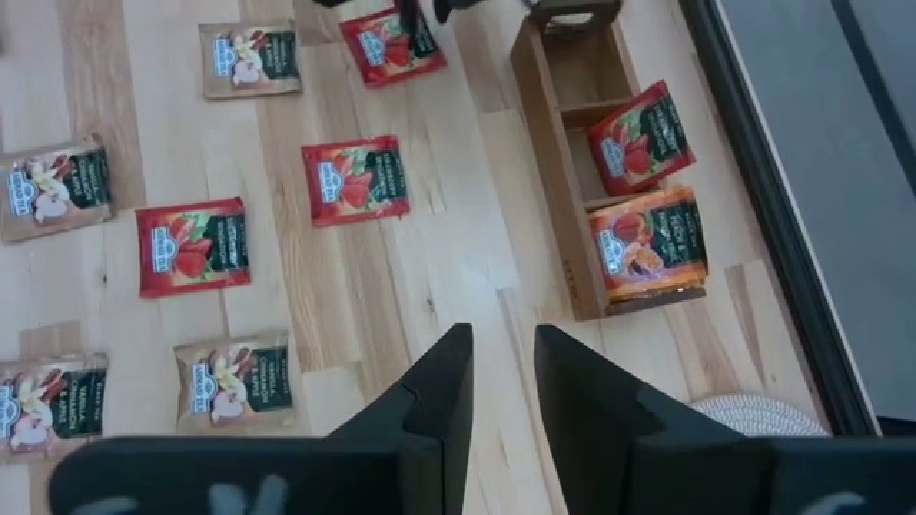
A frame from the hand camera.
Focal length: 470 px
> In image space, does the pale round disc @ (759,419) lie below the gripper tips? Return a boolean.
True
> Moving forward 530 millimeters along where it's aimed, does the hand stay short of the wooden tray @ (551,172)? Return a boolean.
False
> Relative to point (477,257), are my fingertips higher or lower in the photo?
Lower
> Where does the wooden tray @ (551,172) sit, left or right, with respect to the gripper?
Right
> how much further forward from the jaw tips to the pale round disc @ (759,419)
20.4 centimeters
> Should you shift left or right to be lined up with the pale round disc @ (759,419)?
Right
